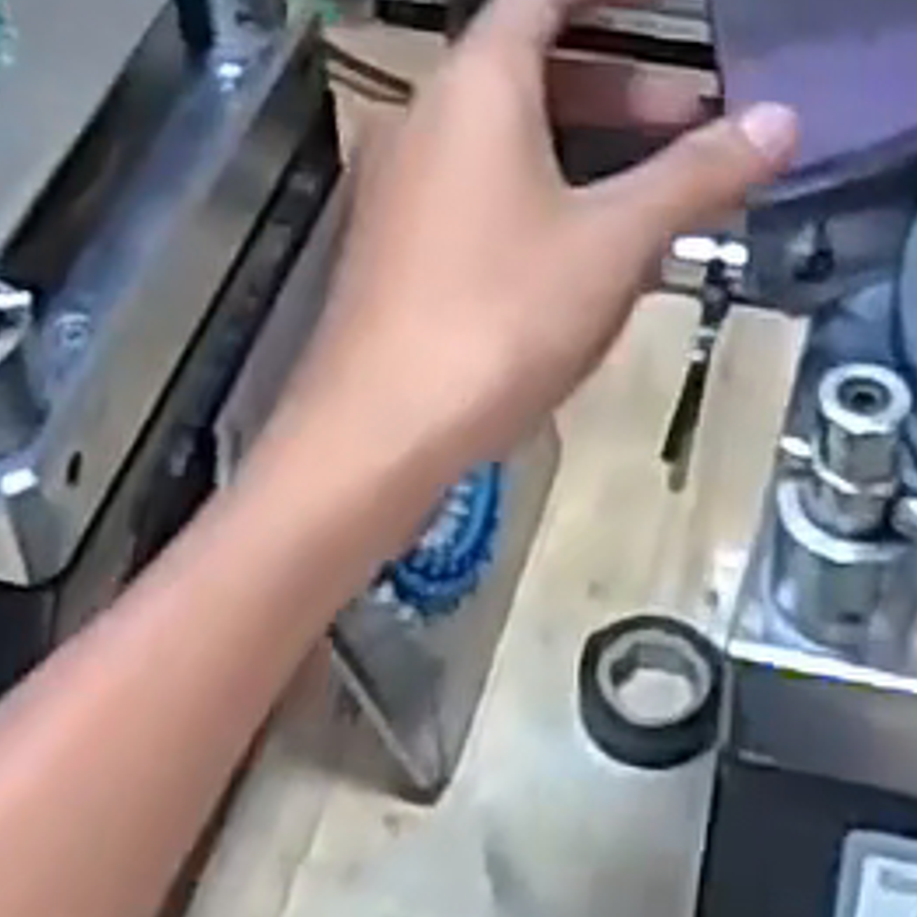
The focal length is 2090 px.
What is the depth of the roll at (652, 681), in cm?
72.9
